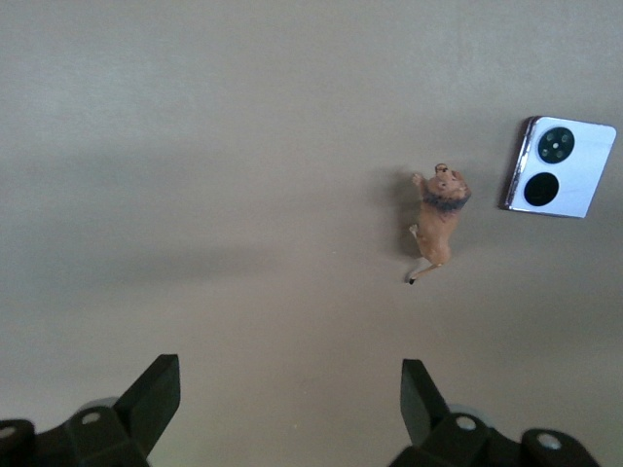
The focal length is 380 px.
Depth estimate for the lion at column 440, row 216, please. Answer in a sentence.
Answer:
In camera coordinates, the lion at column 440, row 216 has a depth of 305 mm.
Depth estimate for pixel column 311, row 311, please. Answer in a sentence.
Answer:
In camera coordinates, pixel column 311, row 311 has a depth of 401 mm.
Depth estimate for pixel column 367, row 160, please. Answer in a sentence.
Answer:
In camera coordinates, pixel column 367, row 160 has a depth of 347 mm.
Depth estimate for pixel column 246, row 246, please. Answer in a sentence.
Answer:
In camera coordinates, pixel column 246, row 246 has a depth of 376 mm.
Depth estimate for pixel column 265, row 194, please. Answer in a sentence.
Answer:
In camera coordinates, pixel column 265, row 194 has a depth of 359 mm.
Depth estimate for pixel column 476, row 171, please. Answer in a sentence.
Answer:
In camera coordinates, pixel column 476, row 171 has a depth of 349 mm.
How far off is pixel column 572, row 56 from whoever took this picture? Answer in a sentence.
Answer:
Pixel column 572, row 56 is at a depth of 316 mm.
